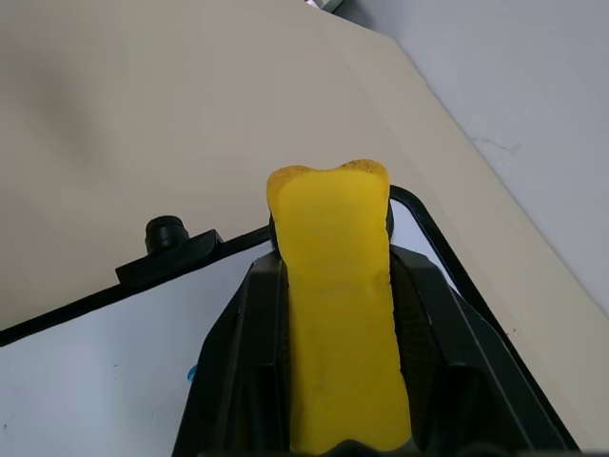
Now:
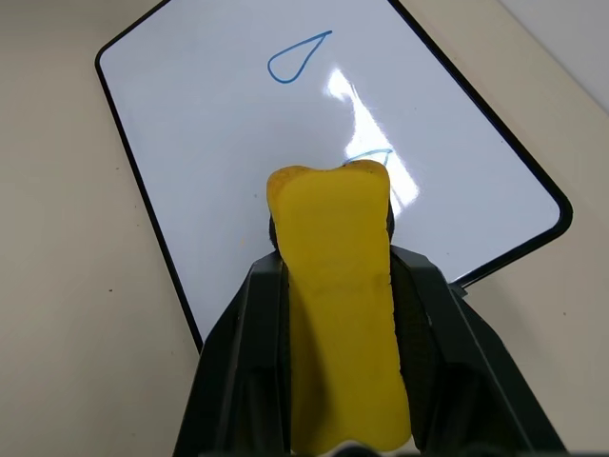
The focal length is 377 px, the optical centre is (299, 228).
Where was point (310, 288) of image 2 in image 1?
moved
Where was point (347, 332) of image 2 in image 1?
moved
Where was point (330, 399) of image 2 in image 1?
moved
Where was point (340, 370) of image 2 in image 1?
moved
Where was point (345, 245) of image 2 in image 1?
moved
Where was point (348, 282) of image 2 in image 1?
moved
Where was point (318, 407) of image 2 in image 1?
moved
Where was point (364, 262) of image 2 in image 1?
moved
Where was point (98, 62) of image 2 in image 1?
out of view
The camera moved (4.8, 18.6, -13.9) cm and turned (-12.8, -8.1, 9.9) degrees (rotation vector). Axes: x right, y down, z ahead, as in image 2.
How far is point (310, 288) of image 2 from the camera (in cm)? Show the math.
In image 1: it moved, so can't triangulate
Depth by eye ≈ 8.5 cm
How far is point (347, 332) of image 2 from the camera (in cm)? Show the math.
In image 1: it moved, so can't triangulate
Depth by eye ≈ 8.1 cm
